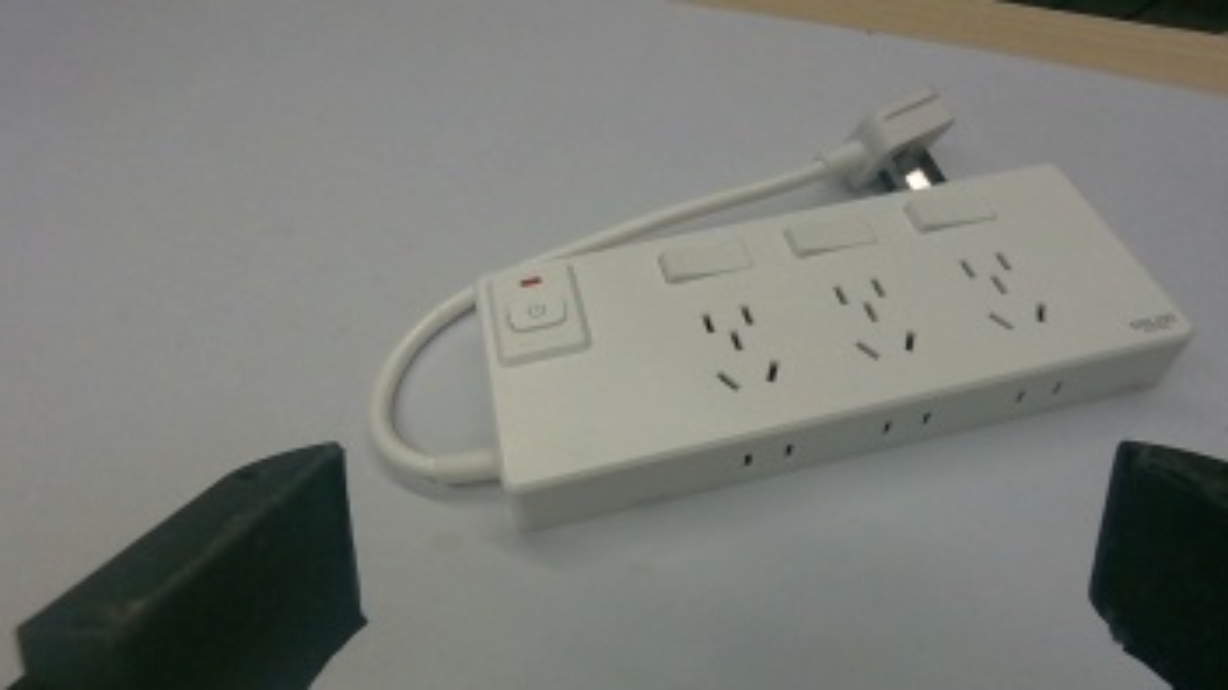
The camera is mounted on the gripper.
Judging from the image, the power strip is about 21.1 centimeters long.
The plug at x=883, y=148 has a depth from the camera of 27.9 centimeters.
